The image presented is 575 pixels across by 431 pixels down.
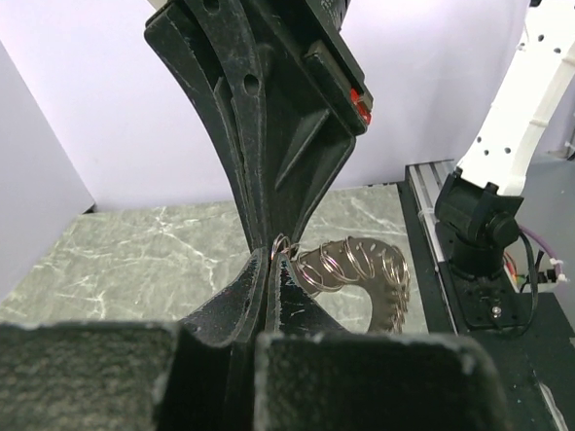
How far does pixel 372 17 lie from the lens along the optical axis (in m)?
0.610

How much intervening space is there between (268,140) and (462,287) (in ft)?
1.405

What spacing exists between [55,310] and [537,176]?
855 millimetres

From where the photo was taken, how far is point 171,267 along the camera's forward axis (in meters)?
0.659

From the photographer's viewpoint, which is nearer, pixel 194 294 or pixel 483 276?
pixel 483 276

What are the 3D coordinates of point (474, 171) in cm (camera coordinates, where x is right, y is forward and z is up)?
(21.6, 43.9, 5.1)

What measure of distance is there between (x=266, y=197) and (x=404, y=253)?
466 mm

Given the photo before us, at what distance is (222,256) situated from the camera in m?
0.656

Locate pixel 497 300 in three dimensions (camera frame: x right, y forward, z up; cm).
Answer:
(26.2, 47.1, -10.6)

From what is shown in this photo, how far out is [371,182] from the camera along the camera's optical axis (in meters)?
0.799

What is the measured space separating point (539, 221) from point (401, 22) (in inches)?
14.98

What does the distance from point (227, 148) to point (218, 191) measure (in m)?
0.686

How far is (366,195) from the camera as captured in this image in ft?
2.373

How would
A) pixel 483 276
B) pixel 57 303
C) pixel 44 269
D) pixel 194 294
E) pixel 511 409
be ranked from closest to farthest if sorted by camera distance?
pixel 511 409
pixel 483 276
pixel 194 294
pixel 57 303
pixel 44 269

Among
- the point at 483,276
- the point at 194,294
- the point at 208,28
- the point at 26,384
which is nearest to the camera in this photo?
the point at 26,384

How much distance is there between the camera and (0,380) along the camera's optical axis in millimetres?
31

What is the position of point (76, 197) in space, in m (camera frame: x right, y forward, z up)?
(-0.476, 0.852, 0.039)

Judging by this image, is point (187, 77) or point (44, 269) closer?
point (187, 77)

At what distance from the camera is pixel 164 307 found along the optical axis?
23.00 inches

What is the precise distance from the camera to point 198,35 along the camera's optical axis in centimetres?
16.3

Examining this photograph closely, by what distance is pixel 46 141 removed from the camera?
77.1cm

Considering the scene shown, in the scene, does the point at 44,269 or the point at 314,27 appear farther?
the point at 44,269

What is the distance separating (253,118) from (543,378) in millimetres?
427
